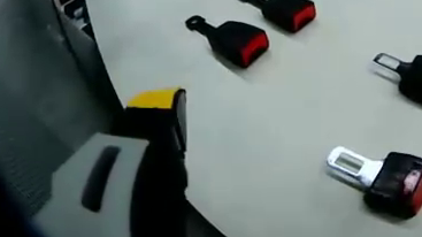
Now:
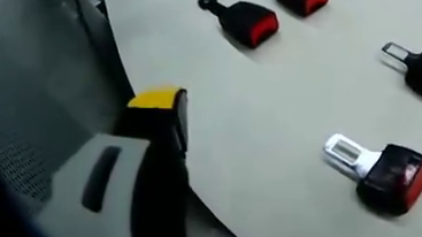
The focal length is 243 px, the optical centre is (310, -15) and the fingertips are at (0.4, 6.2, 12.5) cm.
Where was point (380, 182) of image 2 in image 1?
[386, 190]
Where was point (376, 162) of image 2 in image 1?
[380, 171]
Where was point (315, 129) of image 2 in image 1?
[312, 141]
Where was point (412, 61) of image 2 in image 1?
[404, 70]
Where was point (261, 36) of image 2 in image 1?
[252, 55]
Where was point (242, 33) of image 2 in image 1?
[232, 53]
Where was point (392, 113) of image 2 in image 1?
[387, 122]
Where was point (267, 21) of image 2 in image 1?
[257, 39]
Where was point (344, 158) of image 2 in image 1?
[348, 169]
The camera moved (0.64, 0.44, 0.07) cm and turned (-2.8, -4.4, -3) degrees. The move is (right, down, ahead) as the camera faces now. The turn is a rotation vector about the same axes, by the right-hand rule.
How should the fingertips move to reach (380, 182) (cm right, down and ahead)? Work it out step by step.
In image 1: (386, 190)
Lens distortion: noticeable, but triangulation still works here
Without the rotation = (386, 190) rotated by (2.8, 4.4, 3) degrees = (393, 179)
Parallax in x = 393 - 380 = 13 px
Pixels from centre = 393 - 310 = 83 px
Depth = (focal length · move right - pixels from centre · move ahead) / parallax = (243 · 0.64 - 83 · 0.07) / 13 = (155.52 - 5.81) / 13 = 149.71 / 13 = 11.5 cm
Right of the camera ≈ 4.6 cm
Down from the camera ≈ 12.9 cm
Offset = (right, down, depth) - fingertips = (4.6, 12.9, 11.5) - (0.4, 6.2, 12.5) = (4.2, 6.7, -1.0) cm
Between the fingers? no
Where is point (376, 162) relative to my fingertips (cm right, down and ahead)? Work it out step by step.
In image 1: (380, 171)
Lens distortion: noticeable, but triangulation still works here
Without the rotation = (380, 171) rotated by (2.8, 4.4, 3) degrees = (388, 161)
Parallax in x = 388 - 376 = 12 px
Pixels from centre = 388 - 310 = 78 px
Depth = (focal length · move right - pixels from centre · move ahead) / parallax = (243 · 0.64 - 78 · 0.07) / 12 = (155.52 - 5.46) / 12 = 150.06 / 12 = 12.5 cm
Right of the camera ≈ 4.4 cm
Down from the camera ≈ 11.7 cm
Offset = (right, down, depth) - fingertips = (4.4, 11.7, 12.5) - (0.4, 6.2, 12.5) = (4.0, 5.5, 0.0) cm
Between the fingers? no
